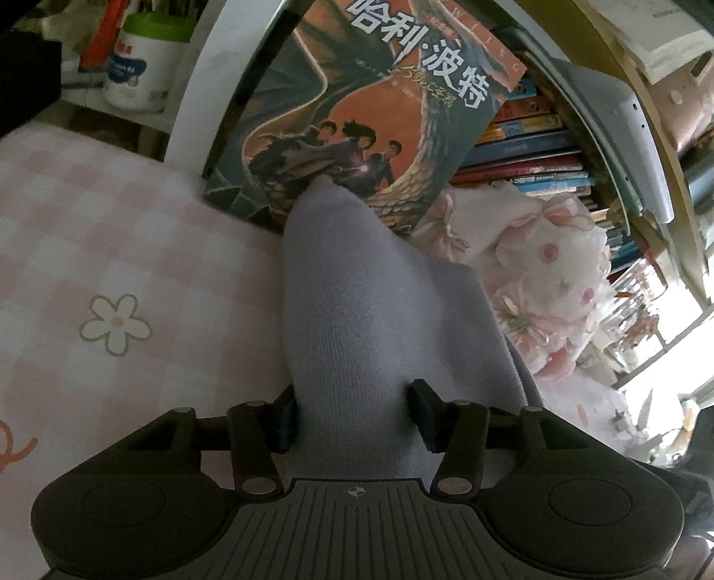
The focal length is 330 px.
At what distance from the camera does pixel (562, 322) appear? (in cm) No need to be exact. 29 centimeters
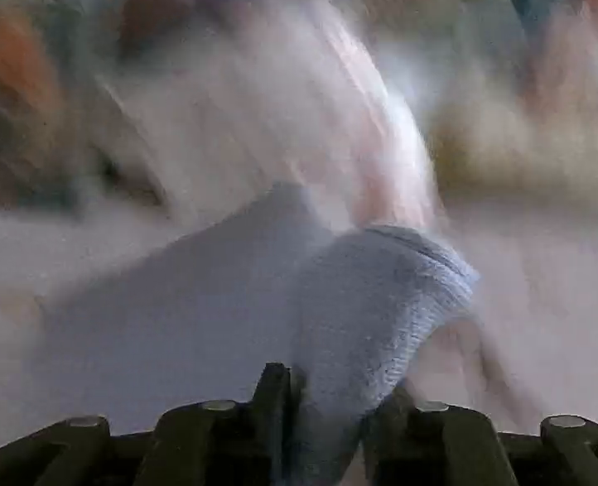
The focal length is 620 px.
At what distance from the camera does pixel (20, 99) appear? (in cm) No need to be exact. 43 centimeters
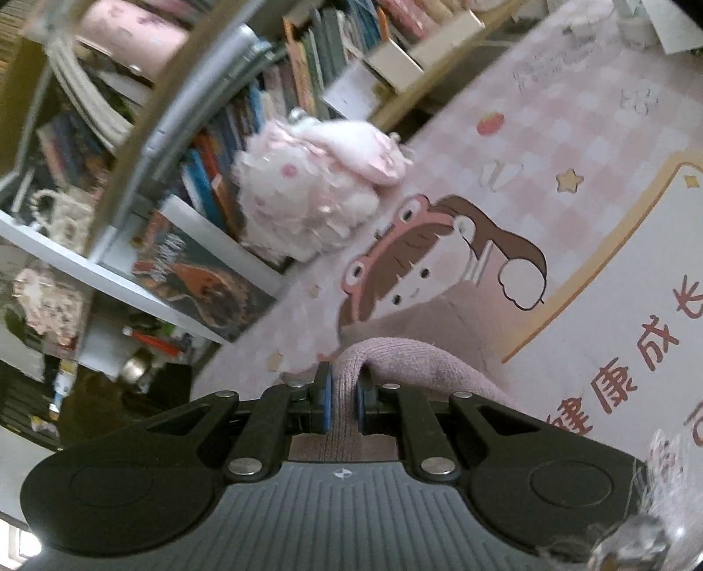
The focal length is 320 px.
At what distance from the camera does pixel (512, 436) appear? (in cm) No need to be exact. 6 centimeters
